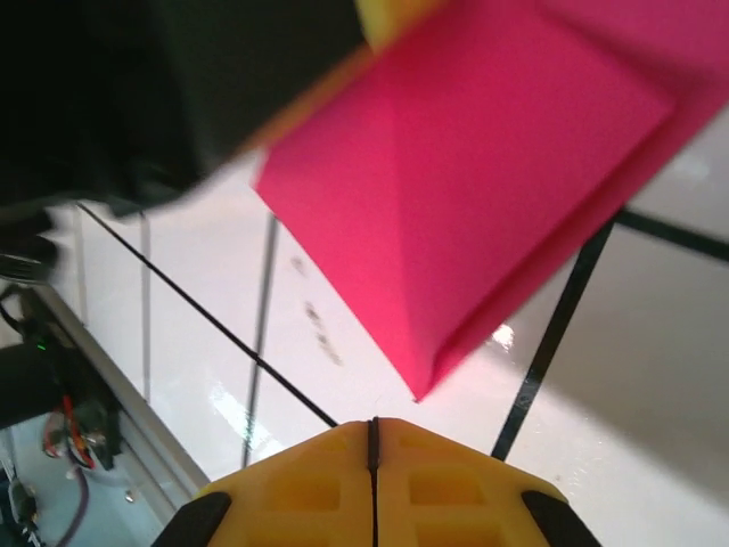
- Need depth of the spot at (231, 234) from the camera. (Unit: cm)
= 17.9
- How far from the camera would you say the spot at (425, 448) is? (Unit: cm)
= 7.6
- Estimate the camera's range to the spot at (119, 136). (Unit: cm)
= 7.7
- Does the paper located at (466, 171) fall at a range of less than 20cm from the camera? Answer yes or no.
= yes
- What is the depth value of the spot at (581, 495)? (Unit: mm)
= 105
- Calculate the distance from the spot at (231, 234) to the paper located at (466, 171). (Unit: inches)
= 4.2
